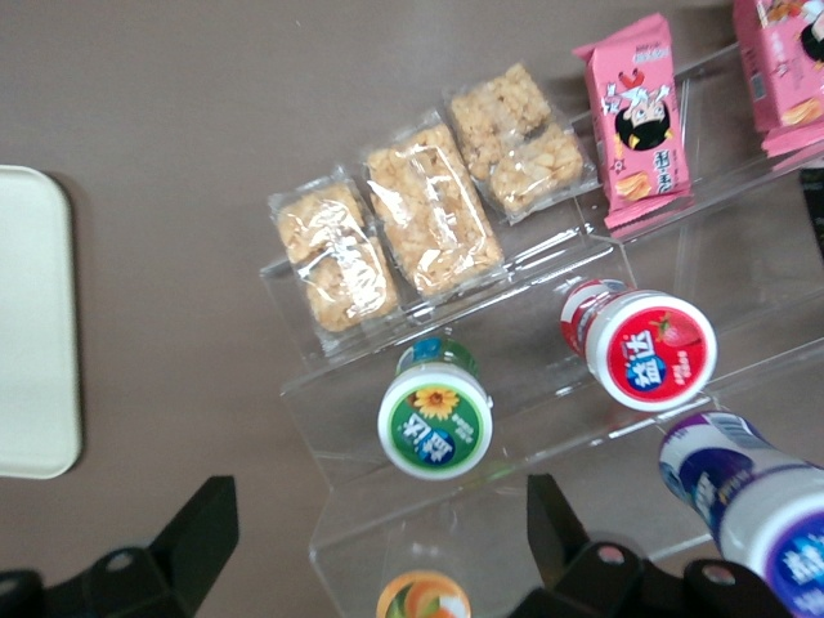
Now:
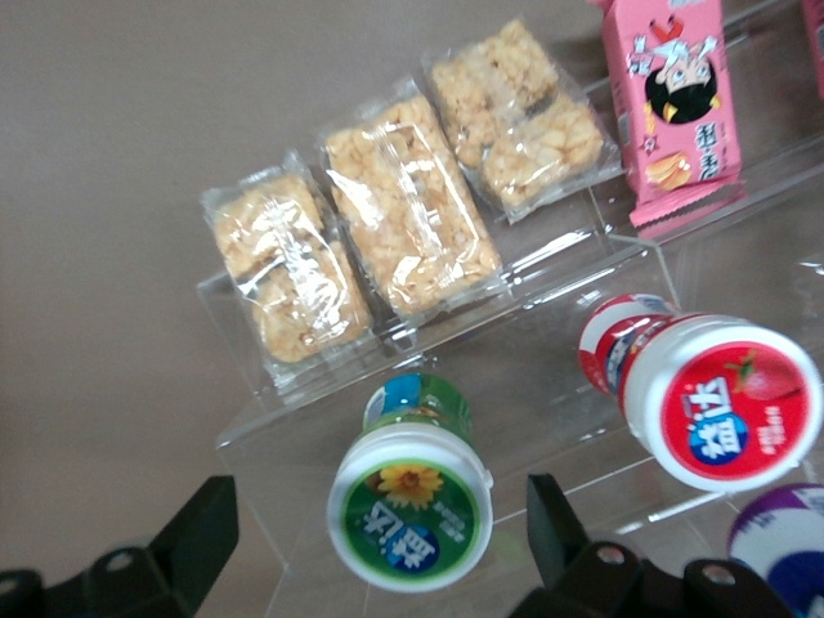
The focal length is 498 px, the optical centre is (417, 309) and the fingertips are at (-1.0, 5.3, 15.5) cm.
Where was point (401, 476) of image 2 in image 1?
[430, 395]
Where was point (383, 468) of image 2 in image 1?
[417, 390]
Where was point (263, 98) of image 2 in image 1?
[315, 121]
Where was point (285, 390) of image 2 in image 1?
[330, 353]
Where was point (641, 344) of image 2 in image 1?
[597, 310]
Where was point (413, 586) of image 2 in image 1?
[436, 475]
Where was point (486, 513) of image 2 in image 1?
[487, 423]
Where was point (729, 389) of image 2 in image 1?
[653, 339]
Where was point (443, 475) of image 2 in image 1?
[459, 395]
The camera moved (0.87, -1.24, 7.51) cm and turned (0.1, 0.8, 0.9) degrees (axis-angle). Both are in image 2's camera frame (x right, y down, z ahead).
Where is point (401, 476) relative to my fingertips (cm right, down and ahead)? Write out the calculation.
Match in image 1: (430, 395)
Lens distortion: small
Without the rotation = (430, 395) rotated by (-0.1, -0.8, -0.9) degrees = (424, 396)
Parallax in y = 396 − 476 = -80 px
Pixels from centre = 396 − 309 = 87 px
Depth = (focal length × move down − pixels from centre × move ahead) ÷ parallax = (498 × (-1.24) − 87 × 7.51) ÷ (-80) = (-617.52 − 653.37) ÷ (-80) = -1270.89 ÷ (-80) = 15.9 cm
Right of the camera = (x − centre x) × depth ÷ focal length = (401 − 417) × 15.9 ÷ 498 = -0.5 cm
Down from the camera = (y − centre y) × depth ÷ focal length = (476 − 309) × 15.9 ÷ 498 = 5.3 cm
From the fingertips = (right, down, depth) − fingertips = (-0.5, 5.3, 15.9) − (-1.0, 5.3, 15.5) = (0.5, 0.0, 0.4) cm
Is that point where the fingertips would close? yes
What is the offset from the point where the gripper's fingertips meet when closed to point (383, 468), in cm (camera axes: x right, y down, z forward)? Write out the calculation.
Match in image 1: (417, 390)
Lens distortion: small
Without the rotation = (417, 390) rotated by (-0.1, -0.8, -0.9) degrees = (411, 391)
Parallax in y = 391 − 468 = -77 px
Pixels from centre = 391 − 309 = 82 px
Depth = (focal length × move down − pixels from centre × move ahead) ÷ parallax = (498 × (-1.24) − 82 × 7.51) ÷ (-77) = (-617.52 − 615.82) ÷ (-77) = -1233.34 ÷ (-77) = 16.0 cm
Right of the camera = (x − centre x) × depth ÷ focal length = (383 − 417) × 16.0 ÷ 498 = -1.1 cm
Down from the camera = (y − centre y) × depth ÷ focal length = (468 − 309) × 16.0 ÷ 498 = 5.1 cm
From the fingertips = (right, down, depth) − fingertips = (-1.1, 5.1, 16.0) − (-1.0, 5.3, 15.5) = (-0.1, -0.2, 0.5) cm
Is that point where the fingertips would close? maybe
